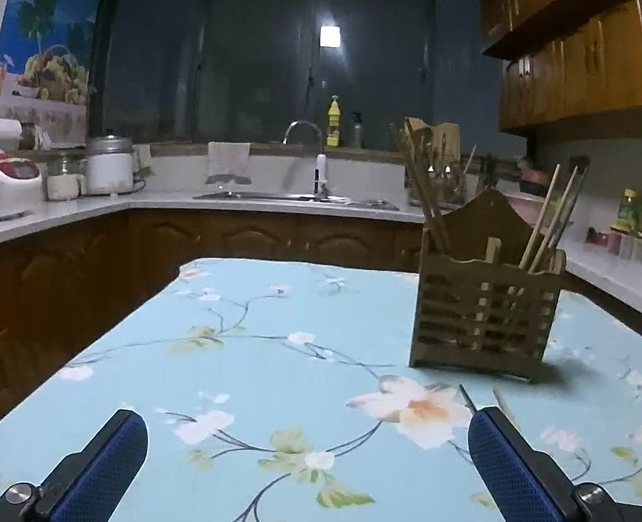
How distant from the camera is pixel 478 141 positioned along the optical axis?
1.98 m

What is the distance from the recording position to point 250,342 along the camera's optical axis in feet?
1.33

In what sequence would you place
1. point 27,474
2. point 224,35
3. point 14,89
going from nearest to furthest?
point 27,474
point 14,89
point 224,35

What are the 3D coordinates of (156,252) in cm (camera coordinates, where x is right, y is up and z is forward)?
(-66.1, 4.3, 148.5)

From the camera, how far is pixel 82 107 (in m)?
1.92

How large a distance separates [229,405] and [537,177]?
1827 mm

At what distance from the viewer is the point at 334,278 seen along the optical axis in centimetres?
66.0

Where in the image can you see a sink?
(298,198)

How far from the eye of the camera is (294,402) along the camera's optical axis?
30.2 centimetres

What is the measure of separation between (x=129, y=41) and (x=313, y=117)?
1302 millimetres

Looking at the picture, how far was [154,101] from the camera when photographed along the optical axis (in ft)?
6.72

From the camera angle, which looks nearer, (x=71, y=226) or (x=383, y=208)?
(x=71, y=226)

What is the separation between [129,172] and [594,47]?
6.771ft

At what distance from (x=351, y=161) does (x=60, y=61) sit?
1726mm

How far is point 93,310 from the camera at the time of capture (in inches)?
49.21

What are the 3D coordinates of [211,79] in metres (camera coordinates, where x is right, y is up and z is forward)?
(-0.607, 1.055, 2.023)

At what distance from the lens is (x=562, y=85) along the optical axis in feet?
3.99

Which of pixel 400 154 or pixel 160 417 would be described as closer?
pixel 160 417
